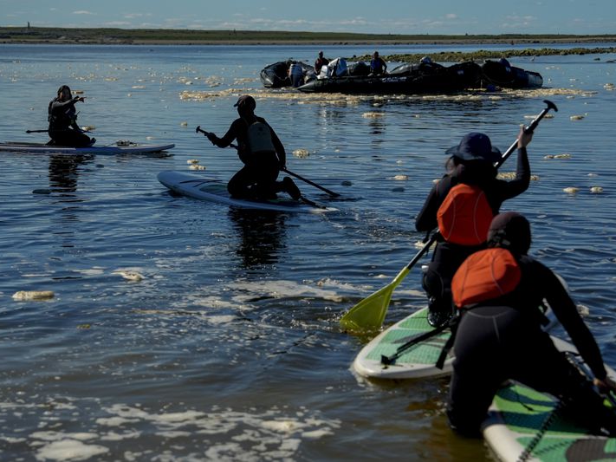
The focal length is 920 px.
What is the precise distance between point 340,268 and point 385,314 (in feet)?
8.24

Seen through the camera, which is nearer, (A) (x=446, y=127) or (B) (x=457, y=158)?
(B) (x=457, y=158)

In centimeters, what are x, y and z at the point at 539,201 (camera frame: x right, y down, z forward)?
(417, -53, 1654)

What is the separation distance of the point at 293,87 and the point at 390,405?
4520 centimetres

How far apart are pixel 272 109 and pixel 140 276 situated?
91.6 feet

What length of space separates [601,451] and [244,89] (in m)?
47.8

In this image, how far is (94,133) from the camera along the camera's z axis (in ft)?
94.1

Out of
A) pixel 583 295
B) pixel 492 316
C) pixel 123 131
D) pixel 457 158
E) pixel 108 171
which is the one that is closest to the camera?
pixel 492 316

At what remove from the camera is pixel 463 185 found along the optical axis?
7.64m

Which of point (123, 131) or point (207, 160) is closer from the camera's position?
point (207, 160)

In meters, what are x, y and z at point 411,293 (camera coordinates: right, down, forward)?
(1.20, 0.72, 10.67)

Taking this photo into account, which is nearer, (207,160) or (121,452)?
(121,452)

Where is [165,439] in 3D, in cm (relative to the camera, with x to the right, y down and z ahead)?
(-104, 153, 672)

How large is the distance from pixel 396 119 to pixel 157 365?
86.3 feet

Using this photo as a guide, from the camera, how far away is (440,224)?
7.78m

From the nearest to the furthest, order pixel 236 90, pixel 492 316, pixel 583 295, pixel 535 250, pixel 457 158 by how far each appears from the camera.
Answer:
pixel 492 316
pixel 457 158
pixel 583 295
pixel 535 250
pixel 236 90

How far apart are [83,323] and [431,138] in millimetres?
19065

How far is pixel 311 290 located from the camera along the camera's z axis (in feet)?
35.2

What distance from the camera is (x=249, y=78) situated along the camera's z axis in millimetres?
66706

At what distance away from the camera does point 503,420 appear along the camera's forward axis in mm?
6428

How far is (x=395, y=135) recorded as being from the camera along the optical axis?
27958 mm

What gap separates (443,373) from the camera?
7761mm

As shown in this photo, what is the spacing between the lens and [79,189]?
1836 centimetres
